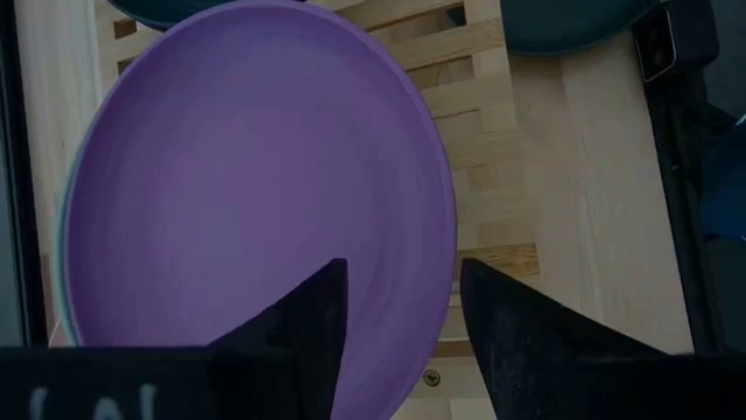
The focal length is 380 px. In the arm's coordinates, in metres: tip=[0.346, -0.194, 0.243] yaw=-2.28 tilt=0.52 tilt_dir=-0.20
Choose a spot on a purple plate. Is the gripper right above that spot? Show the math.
Purple plate: pixel (262, 168)
Spot straight below the gripper: (423, 275)
Gap right in the picture ≈ -0.079 m
Gap up in the picture ≈ 0.047 m
Picture right, in the arm's axes = (cos(yaw), sin(yaw)) = (cos(-2.28), sin(-2.28)) = (-0.651, -0.759)
Picture up, in the arm's axes = (-sin(yaw), cos(yaw)) = (0.759, -0.651)
Move = gap right × picture right + gap up × picture up = -0.079 × (-0.651, -0.759) + 0.047 × (0.759, -0.651) = (0.087, 0.029) m
New position = tip + move = (0.346, -0.194) + (0.087, 0.029) = (0.433, -0.165) m
Distance to move = √(0.087² + 0.029²) = 0.092 m
Lined up (within 0.02 m)? 0.092 ≥ 0.02, so no
